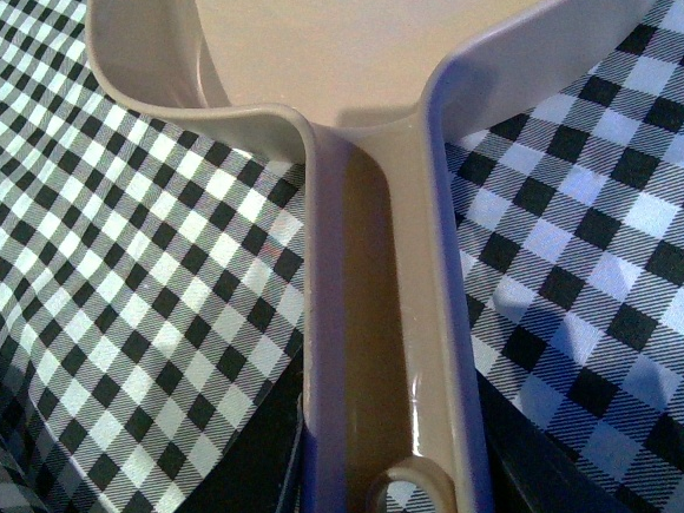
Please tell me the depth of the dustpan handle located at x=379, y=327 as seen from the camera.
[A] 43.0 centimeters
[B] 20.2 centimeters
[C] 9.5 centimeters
C
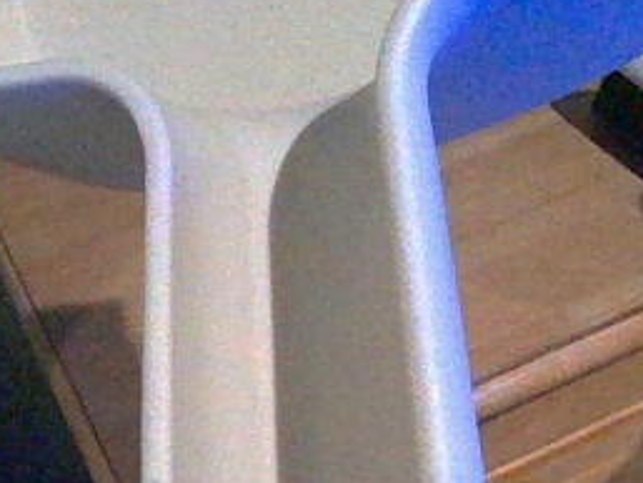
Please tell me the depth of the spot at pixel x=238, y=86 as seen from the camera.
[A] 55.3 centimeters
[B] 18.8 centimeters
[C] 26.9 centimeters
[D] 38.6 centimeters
B
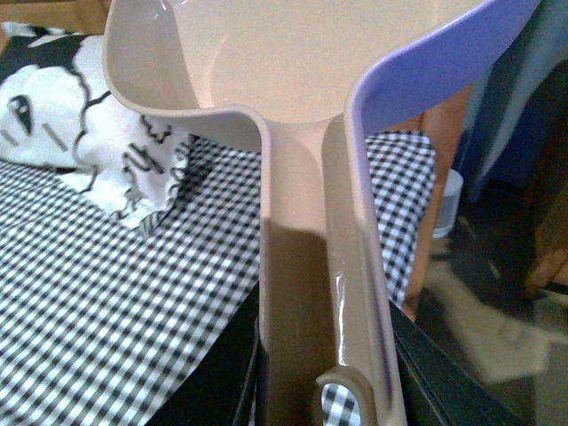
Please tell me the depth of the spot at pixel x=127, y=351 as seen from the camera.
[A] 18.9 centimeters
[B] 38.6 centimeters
B
